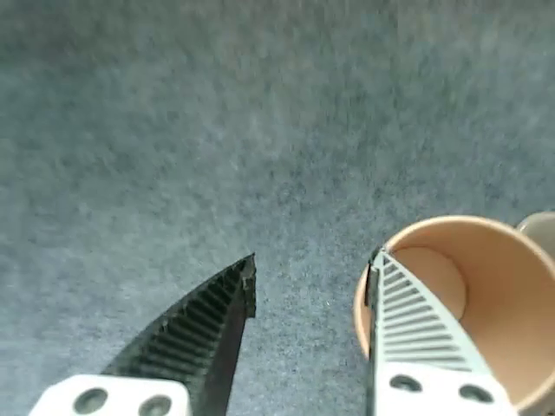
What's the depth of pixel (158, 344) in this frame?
~9.2 cm.
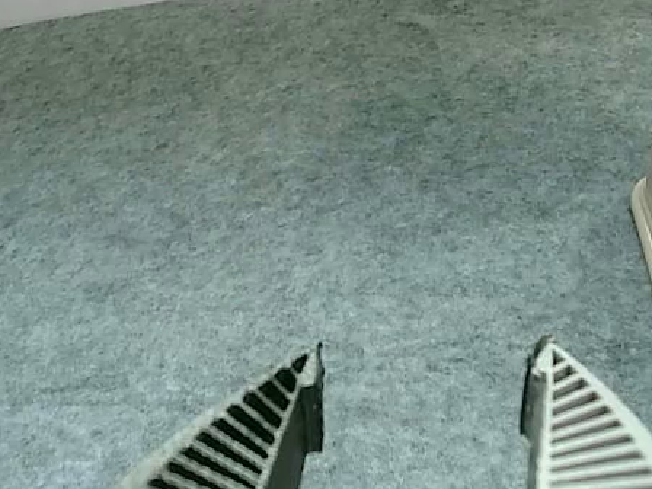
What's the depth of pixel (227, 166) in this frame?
~31.0 cm.
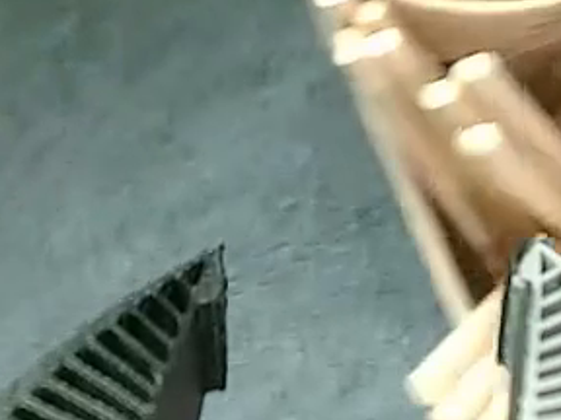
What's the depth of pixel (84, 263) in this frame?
~34.0 cm.
